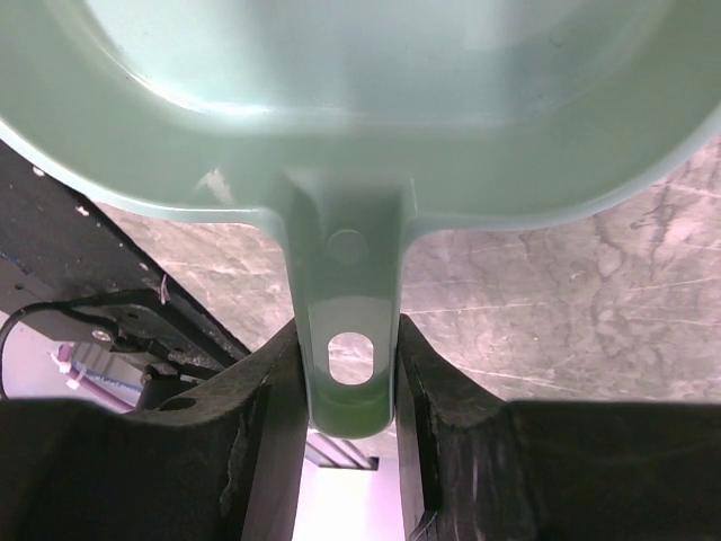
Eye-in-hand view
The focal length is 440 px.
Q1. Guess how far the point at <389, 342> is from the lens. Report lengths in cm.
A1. 11.5

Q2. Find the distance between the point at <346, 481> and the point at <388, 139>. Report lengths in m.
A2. 0.502

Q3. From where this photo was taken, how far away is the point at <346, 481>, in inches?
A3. 20.5

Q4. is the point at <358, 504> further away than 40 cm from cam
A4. Yes

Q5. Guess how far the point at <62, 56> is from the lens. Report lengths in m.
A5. 0.090

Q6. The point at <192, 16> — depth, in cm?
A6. 9.6

